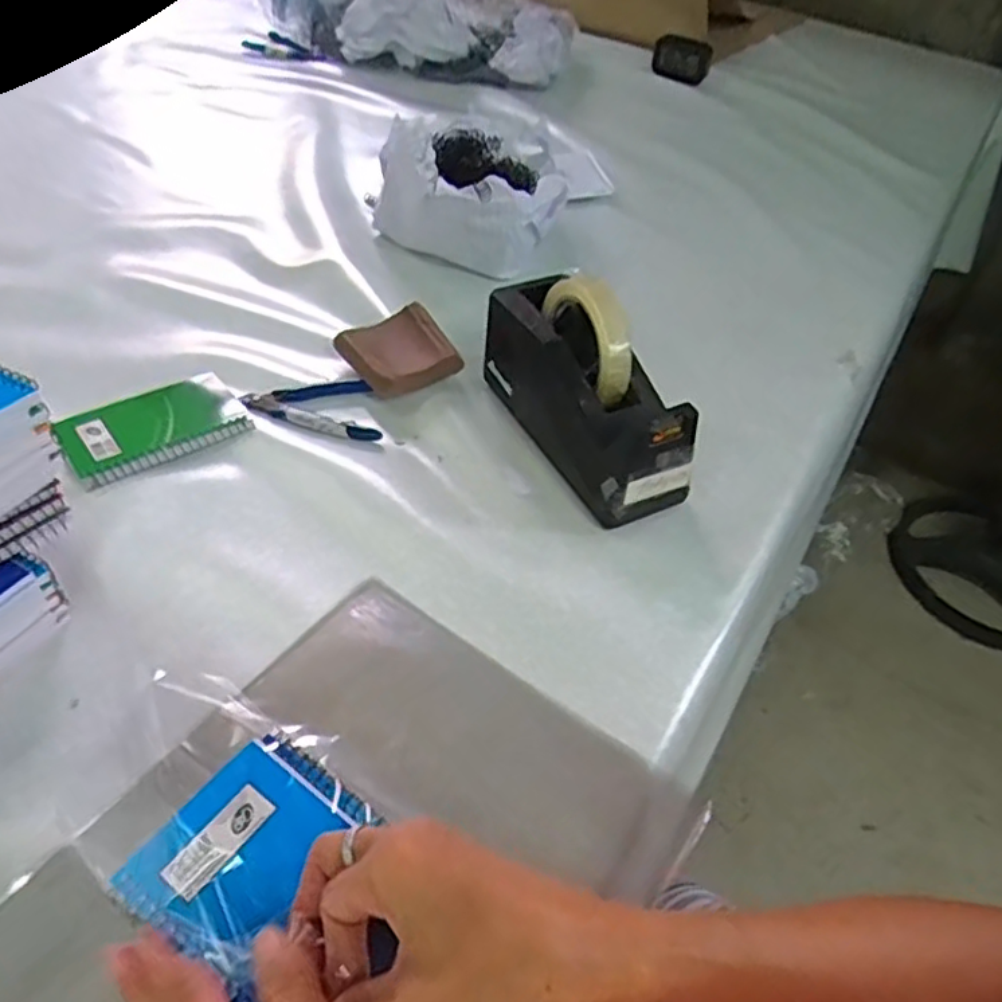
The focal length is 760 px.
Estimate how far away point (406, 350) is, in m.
0.643
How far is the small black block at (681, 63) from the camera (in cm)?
117.0
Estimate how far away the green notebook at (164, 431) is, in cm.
58.9
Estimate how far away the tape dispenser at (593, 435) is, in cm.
57.5
